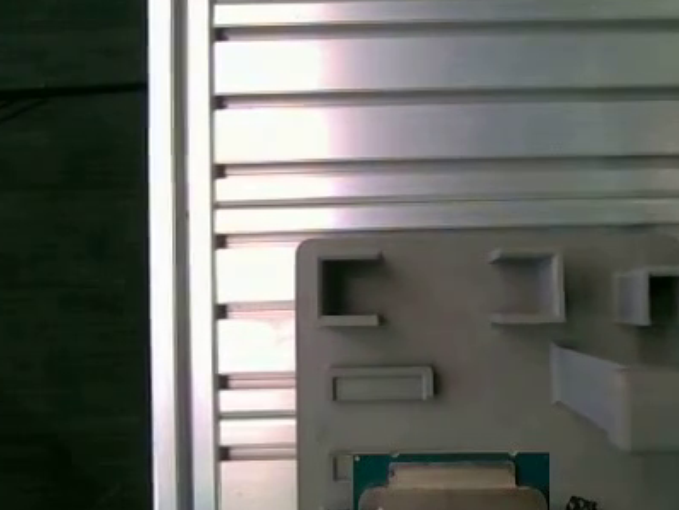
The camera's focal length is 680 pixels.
Q1. Of point (x=560, y=12) and point (x=50, y=46), which is a longer way from the camera?
A1. Point (x=50, y=46).

Q2. depth of the grey tray near (x=464, y=350)
A2. 37 centimetres.

Q3. Compute the depth of point (x=244, y=485) in camera coordinates.
A3. 38 centimetres.

Q4. Any idea how far the grey tray near (x=464, y=350) is from point (x=309, y=500)?
A4. 12 centimetres.

